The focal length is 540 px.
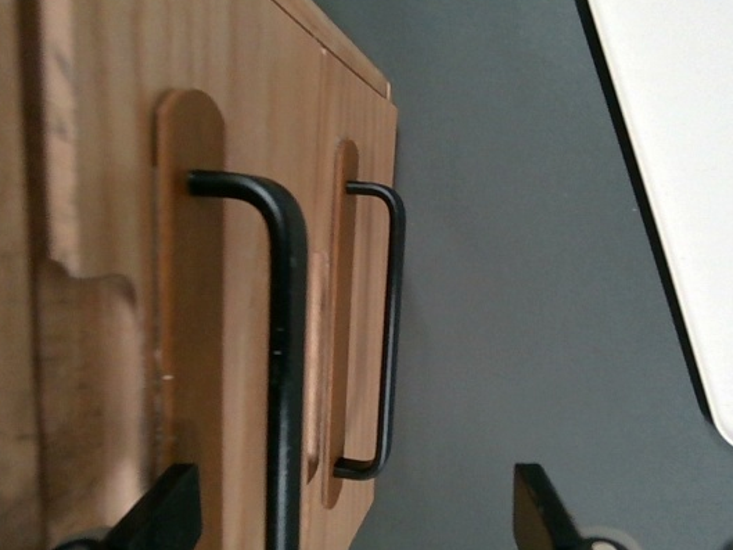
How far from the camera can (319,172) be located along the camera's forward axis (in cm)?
25.7

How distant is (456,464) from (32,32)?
0.406 meters

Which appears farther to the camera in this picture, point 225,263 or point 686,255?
point 686,255

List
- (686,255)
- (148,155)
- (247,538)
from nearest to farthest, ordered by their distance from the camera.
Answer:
(148,155) < (247,538) < (686,255)

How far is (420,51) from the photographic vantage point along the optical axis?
1.303ft

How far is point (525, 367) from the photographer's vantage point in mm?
406

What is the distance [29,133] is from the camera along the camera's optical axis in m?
0.110

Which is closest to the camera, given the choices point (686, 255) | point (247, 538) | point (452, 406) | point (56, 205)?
point (56, 205)

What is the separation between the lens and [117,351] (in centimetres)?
13.4

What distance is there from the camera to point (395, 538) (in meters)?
0.454

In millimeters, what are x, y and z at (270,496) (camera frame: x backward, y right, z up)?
(-147, -27, -62)

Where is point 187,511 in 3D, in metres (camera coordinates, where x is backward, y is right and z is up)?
(-0.132, -0.044, -0.059)

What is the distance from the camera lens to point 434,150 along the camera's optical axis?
40.4cm

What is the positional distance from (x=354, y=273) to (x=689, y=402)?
26.7 cm

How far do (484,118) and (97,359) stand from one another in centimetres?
33.0

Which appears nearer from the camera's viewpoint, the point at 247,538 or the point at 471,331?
the point at 247,538

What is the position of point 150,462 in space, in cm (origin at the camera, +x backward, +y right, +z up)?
(-14.4, -5.9, -5.1)

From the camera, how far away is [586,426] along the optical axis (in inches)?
15.69

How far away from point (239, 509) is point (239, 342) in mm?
61

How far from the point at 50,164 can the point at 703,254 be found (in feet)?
1.279

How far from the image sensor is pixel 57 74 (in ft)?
0.362

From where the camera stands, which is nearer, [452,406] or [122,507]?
[122,507]

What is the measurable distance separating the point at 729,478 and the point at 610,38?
32.7cm
